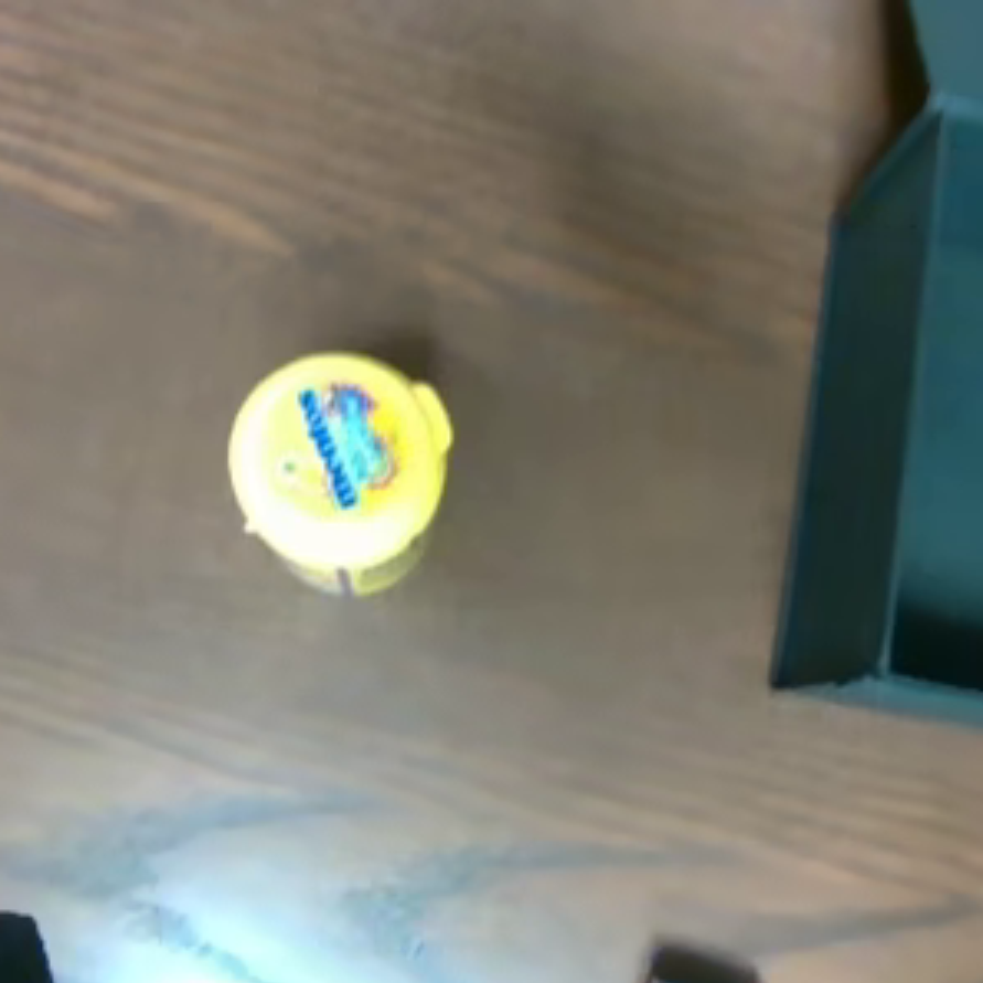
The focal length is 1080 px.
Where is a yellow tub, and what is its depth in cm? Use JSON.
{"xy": [339, 428], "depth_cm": 27.8}
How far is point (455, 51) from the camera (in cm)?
39.6
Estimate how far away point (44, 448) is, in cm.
35.9
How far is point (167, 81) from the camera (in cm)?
38.1
